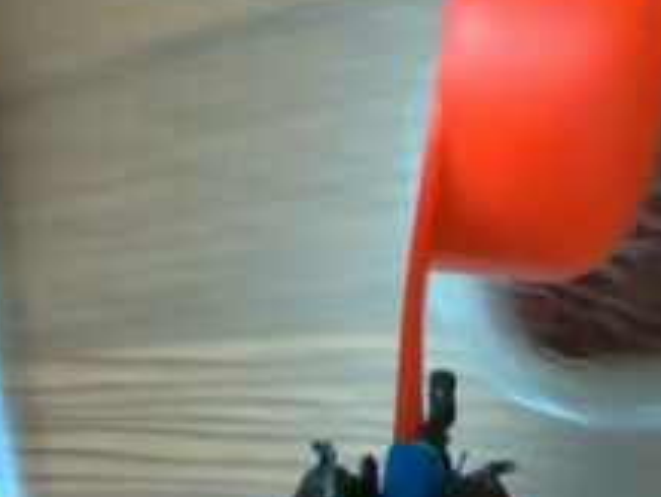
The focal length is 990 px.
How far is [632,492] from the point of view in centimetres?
32.7

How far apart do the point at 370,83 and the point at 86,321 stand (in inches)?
5.37

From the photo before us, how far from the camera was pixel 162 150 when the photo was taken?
0.363m

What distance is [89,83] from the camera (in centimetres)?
36.9

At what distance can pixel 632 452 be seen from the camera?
0.326 metres

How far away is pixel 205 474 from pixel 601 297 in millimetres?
163

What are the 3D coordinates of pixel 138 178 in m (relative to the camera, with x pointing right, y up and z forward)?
(-0.068, 0.026, 0.367)

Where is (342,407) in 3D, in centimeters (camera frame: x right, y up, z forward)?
(0.5, -5.4, 35.2)

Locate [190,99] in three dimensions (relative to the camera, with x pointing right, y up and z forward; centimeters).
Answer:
(-4.9, 5.4, 35.9)

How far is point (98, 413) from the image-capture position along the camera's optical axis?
37.8cm

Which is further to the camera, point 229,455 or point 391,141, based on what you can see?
point 229,455

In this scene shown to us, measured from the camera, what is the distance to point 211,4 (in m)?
0.354

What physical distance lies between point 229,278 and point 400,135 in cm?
8.0

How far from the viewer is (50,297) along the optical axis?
380mm

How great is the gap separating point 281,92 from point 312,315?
79mm

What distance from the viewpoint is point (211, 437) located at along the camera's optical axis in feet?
1.203

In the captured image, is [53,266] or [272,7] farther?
[53,266]

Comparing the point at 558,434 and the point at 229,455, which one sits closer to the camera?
the point at 558,434

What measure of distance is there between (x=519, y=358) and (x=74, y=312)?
7.03 inches

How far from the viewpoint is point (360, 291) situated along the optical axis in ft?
1.139

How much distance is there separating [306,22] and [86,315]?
0.440 feet
